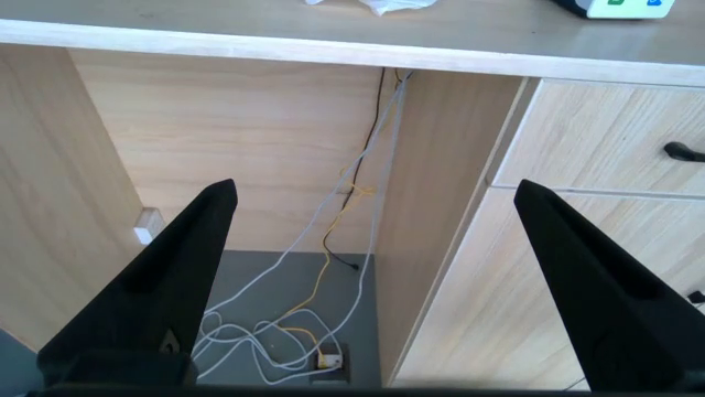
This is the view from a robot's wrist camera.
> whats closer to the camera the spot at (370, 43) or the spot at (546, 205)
spot at (546, 205)
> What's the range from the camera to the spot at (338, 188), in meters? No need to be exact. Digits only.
1.06
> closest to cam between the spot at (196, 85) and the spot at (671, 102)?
spot at (671, 102)
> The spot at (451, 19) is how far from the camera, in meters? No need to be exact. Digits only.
0.34
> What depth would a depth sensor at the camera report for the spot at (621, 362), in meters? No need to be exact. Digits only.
0.08
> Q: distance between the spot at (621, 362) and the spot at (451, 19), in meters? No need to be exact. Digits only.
0.33
